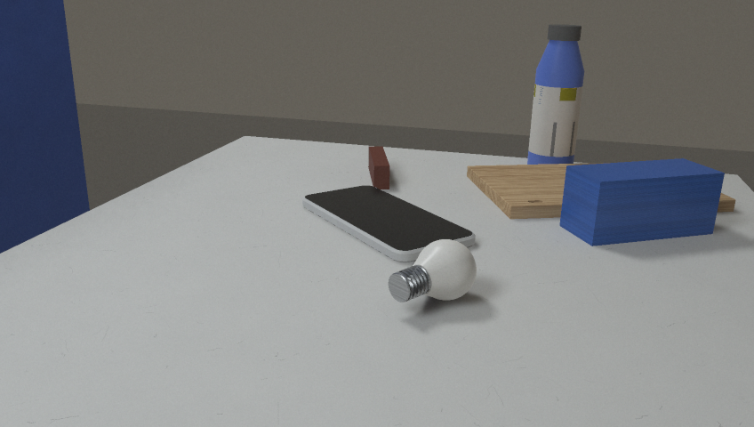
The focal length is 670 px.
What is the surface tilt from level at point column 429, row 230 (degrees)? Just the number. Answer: 0
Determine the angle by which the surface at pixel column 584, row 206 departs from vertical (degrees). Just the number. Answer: 0
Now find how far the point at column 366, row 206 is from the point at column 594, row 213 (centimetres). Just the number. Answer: 16.6
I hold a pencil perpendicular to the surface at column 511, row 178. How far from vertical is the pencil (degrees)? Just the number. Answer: 0
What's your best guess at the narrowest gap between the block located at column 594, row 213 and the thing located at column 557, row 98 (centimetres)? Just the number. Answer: 13.7
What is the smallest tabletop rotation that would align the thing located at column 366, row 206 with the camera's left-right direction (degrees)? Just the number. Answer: 56
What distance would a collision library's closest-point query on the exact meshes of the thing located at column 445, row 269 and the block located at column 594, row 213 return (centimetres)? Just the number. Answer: 12.2
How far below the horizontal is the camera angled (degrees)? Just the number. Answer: 19
